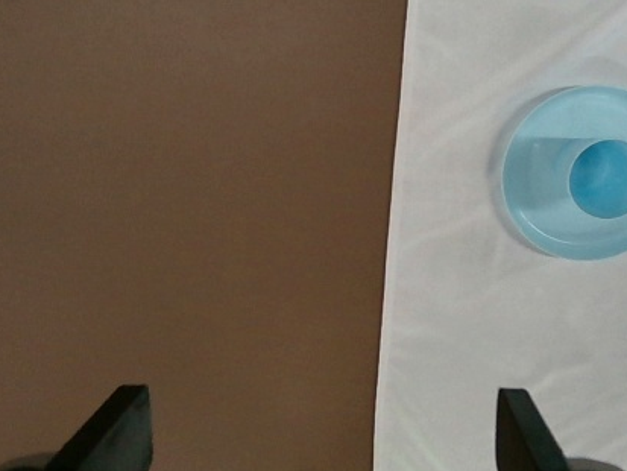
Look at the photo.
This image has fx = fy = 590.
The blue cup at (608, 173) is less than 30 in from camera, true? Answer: yes
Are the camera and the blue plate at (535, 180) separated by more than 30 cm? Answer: yes
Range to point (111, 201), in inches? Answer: 27 in
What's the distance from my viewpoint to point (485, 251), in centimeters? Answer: 64 cm
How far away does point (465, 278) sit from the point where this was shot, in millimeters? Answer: 647 mm
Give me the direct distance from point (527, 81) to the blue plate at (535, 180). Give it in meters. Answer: 0.10 m
